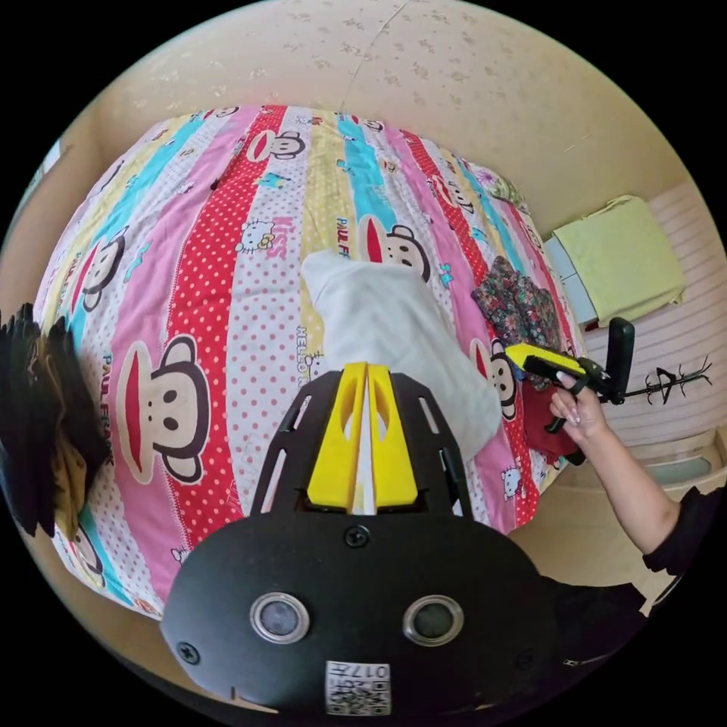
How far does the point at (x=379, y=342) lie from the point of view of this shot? 23.5cm
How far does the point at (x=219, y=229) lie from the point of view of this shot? 28.2cm
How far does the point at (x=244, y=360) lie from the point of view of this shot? 26.9cm
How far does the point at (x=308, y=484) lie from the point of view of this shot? 6.4cm
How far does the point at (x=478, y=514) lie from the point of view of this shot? 34.9cm
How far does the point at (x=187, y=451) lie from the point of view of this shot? 22.0cm
